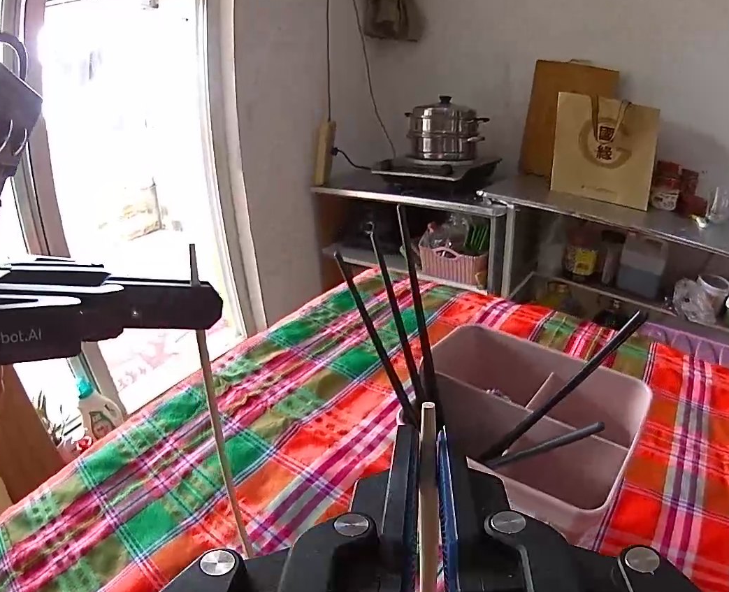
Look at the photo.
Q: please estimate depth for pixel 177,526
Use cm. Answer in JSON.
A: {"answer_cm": 31.7}
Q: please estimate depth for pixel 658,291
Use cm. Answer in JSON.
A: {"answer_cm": 122.6}
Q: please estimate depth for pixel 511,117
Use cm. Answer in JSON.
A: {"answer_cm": 147.1}
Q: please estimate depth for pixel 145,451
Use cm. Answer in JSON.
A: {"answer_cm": 39.9}
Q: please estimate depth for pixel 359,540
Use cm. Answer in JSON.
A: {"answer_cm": 7.1}
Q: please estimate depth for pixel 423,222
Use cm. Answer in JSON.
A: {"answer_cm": 150.1}
